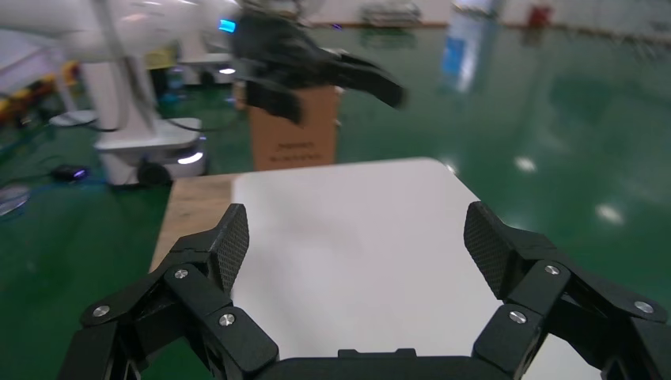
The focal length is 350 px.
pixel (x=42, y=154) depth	253 centimetres.
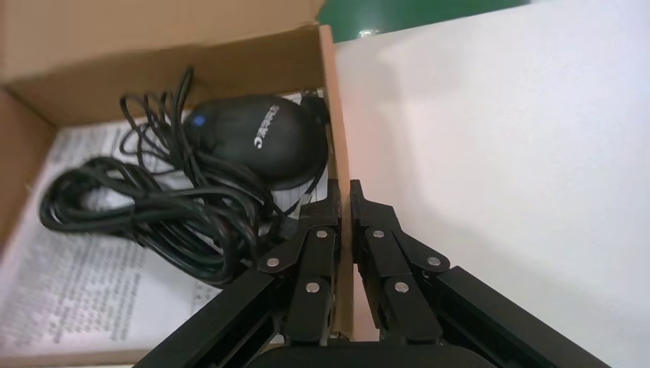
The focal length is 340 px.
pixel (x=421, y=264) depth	10 centimetres.
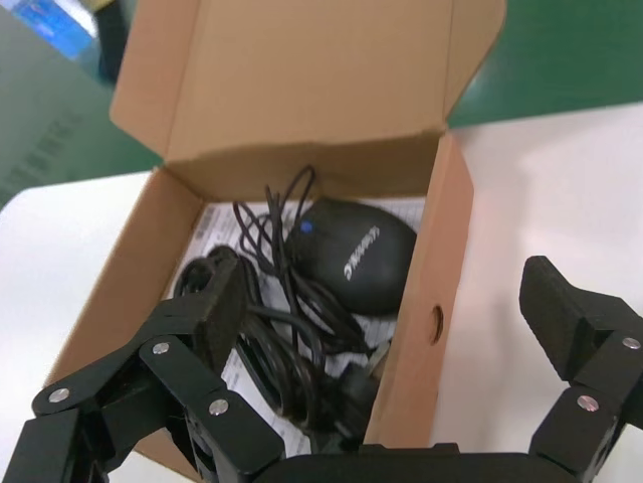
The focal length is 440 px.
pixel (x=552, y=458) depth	7 centimetres.
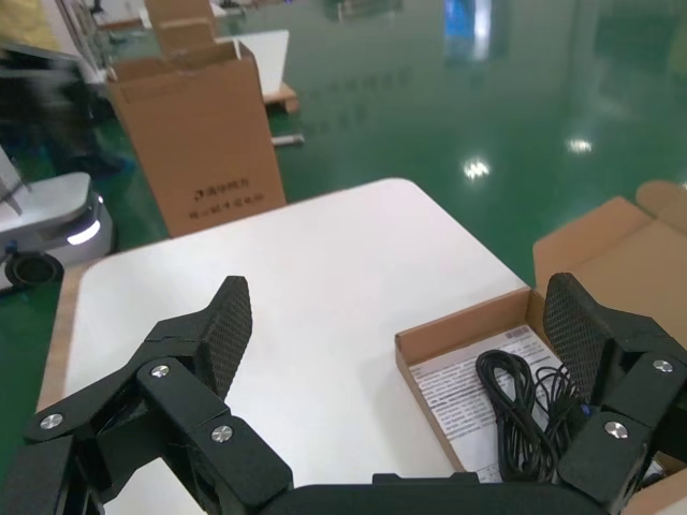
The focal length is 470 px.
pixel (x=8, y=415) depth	152 centimetres.
